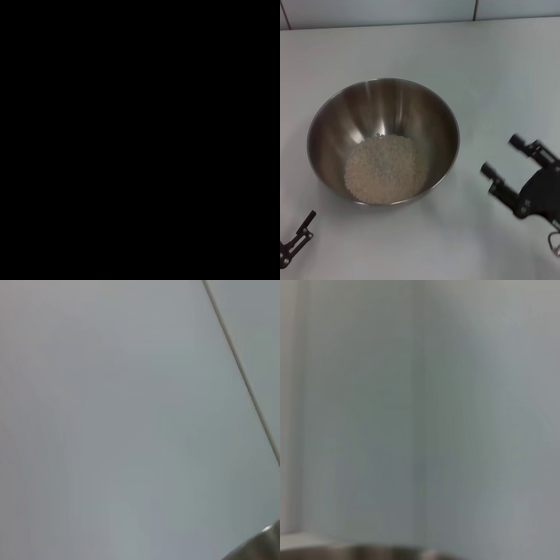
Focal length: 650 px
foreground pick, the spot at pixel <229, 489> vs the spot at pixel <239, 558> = The spot at pixel <239, 558>.
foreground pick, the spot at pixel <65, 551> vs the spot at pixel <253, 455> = The spot at pixel <65, 551>.
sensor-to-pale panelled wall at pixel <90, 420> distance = 61.2 cm.
